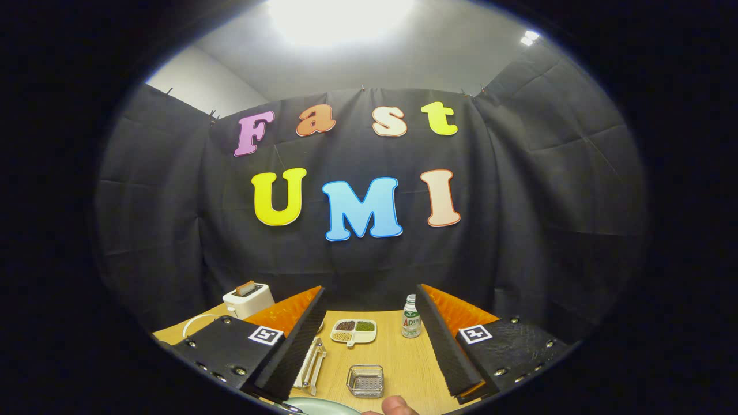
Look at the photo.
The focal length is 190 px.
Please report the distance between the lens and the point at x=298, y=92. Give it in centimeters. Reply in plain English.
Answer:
The point at x=298, y=92 sits 138.7 centimeters from the camera.
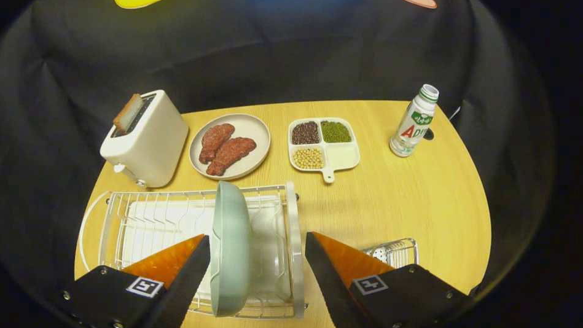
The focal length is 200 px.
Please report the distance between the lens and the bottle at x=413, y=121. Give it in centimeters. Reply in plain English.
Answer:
The bottle at x=413, y=121 sits 32.6 centimeters from the camera.
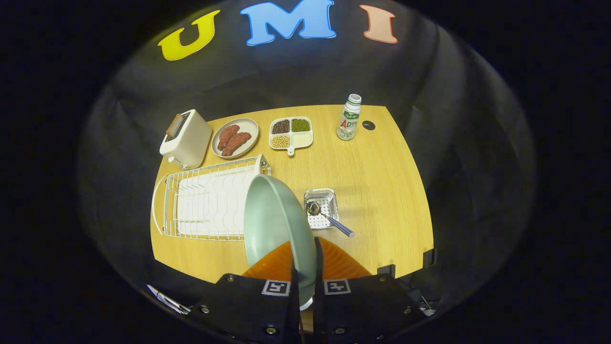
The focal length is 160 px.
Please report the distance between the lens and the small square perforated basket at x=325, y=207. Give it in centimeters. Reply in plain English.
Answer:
The small square perforated basket at x=325, y=207 sits 39.7 centimeters from the camera.
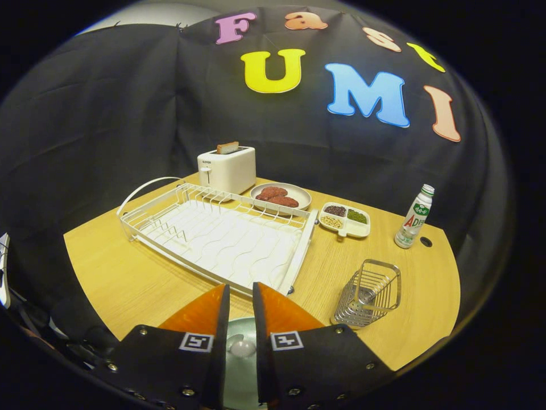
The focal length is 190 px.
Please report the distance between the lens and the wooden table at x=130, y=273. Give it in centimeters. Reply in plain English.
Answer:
The wooden table at x=130, y=273 sits 26.2 centimeters from the camera.
